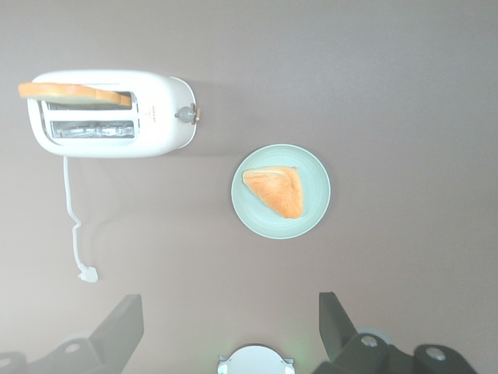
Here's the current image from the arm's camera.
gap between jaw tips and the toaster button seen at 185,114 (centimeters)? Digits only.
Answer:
35.0
